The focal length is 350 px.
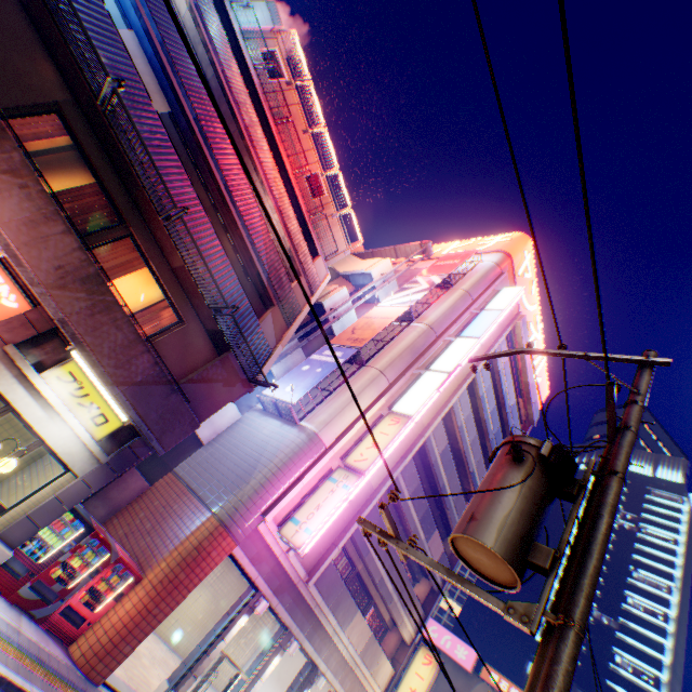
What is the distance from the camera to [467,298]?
21391 millimetres

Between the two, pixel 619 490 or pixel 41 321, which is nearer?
pixel 619 490

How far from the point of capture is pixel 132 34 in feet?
34.2

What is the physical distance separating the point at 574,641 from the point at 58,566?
38.3ft

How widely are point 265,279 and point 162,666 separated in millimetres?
16703

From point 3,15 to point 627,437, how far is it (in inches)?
549

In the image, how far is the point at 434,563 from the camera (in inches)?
153

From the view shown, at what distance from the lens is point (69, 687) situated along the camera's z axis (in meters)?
8.06

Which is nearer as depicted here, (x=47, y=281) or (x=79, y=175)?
(x=47, y=281)

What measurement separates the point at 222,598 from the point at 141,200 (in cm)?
2110

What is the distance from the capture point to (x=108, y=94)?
7816 mm

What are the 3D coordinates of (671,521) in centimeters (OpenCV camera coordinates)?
(5041, 2717, 5350)

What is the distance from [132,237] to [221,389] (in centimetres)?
482

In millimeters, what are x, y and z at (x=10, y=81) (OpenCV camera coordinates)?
(-7308, -5754, 7531)

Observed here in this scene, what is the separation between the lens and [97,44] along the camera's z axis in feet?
25.7

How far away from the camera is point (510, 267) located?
25.3 metres

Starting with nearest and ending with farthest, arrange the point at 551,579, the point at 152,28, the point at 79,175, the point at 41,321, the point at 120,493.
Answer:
the point at 551,579 < the point at 41,321 < the point at 79,175 < the point at 152,28 < the point at 120,493

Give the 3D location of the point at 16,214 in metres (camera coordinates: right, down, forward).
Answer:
(-6.48, -2.59, 6.81)

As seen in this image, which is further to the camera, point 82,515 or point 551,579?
point 82,515

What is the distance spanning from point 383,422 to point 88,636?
455 inches

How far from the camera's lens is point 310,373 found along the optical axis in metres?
16.3

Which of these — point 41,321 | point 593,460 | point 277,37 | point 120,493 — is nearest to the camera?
point 593,460

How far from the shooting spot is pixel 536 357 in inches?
1186
